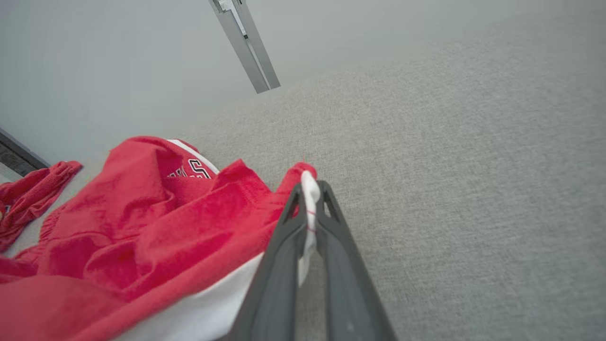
Q1. What depth would a depth sensor at the camera report for the spot at pixel column 335, row 179? A rough figure will do. Don't use digits.
A1. Nineteen centimetres.

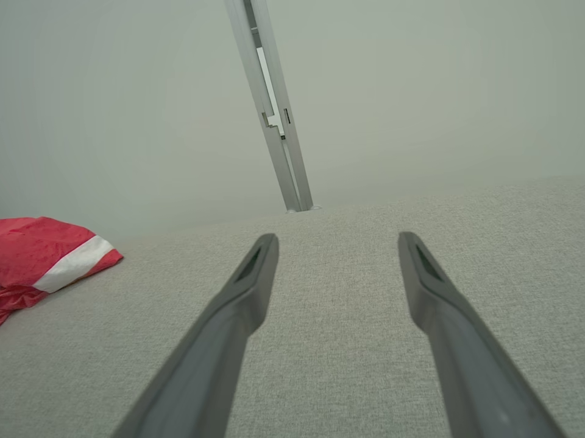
Q2. What depth would a depth sensor at the camera report for the spot at pixel column 553, row 200? A rough figure will do. Don't use digits.
A2. Thirty-five centimetres.

